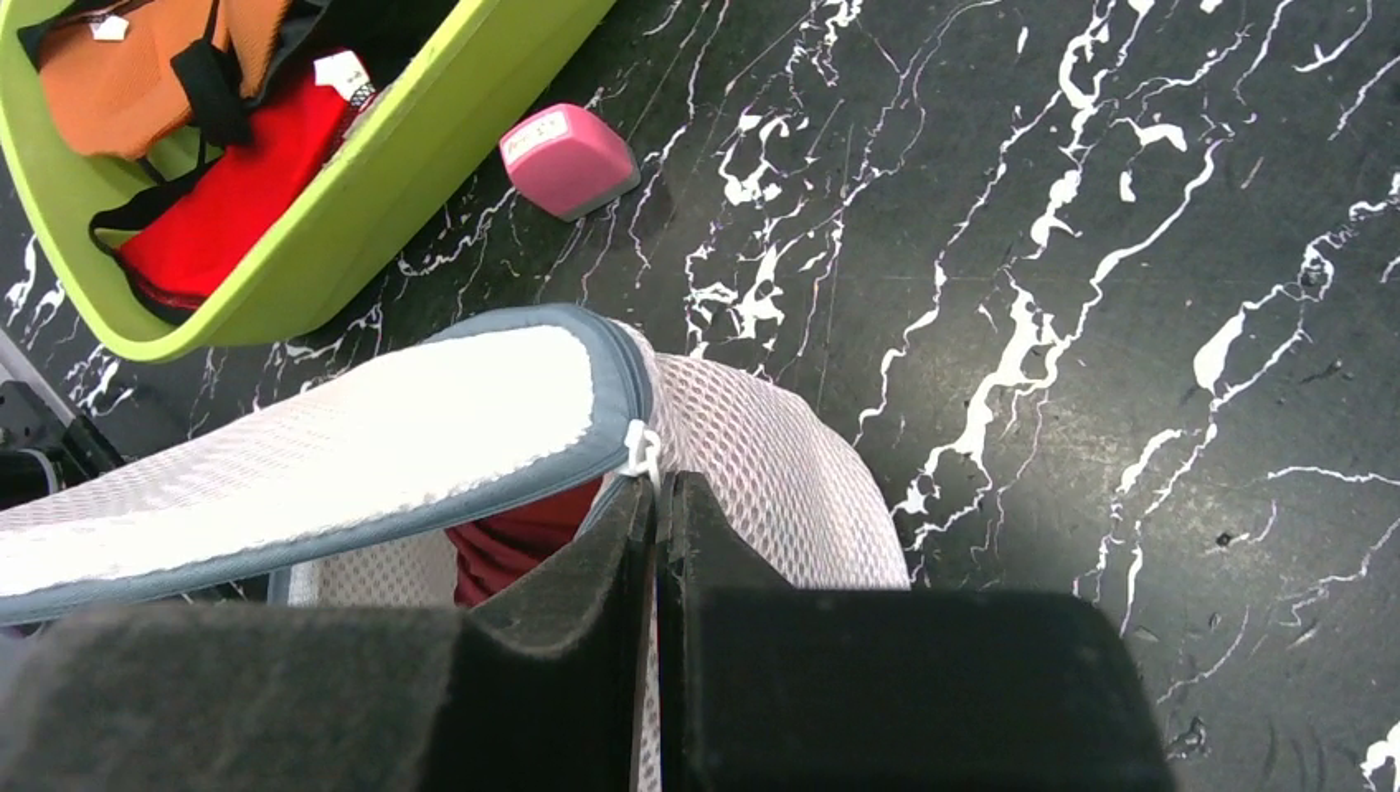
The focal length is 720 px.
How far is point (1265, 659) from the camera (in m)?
0.219
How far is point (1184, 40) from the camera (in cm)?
24.4
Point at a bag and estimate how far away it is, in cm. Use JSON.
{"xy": [575, 396], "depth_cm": 14.0}
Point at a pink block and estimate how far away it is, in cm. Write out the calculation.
Position in the image: (570, 165)
Endpoints: (515, 187), (616, 134)
Size in the image = √((616 − 515)² + (187 − 134)²) = 114 px
Real size ≈ 4.7 cm
Depth = focal length × real size ÷ size in the image = 720 × 4.7 ÷ 114 = 29.7 cm
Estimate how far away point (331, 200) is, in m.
0.287
